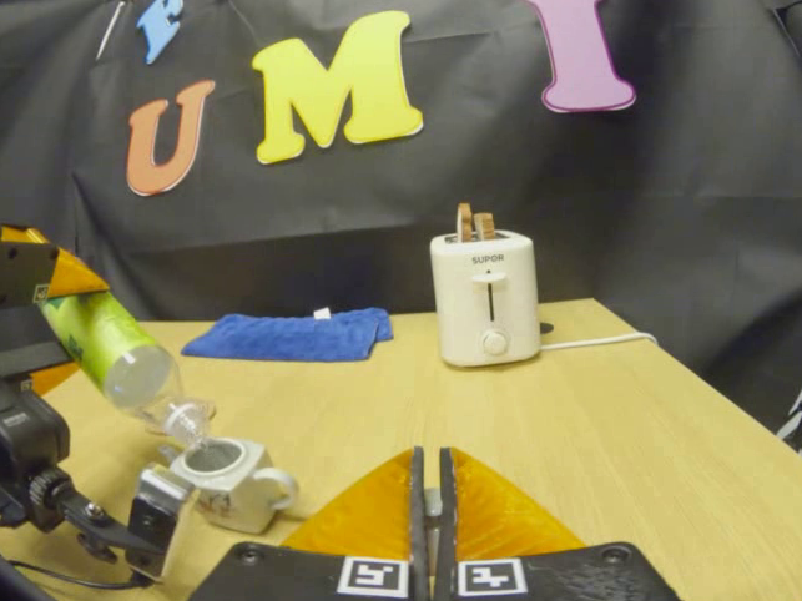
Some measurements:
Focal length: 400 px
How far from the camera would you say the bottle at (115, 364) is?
6.9 in
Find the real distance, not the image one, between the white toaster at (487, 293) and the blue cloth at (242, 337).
16.6 in
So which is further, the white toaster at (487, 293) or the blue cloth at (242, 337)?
the blue cloth
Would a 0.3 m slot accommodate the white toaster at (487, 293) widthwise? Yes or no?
yes
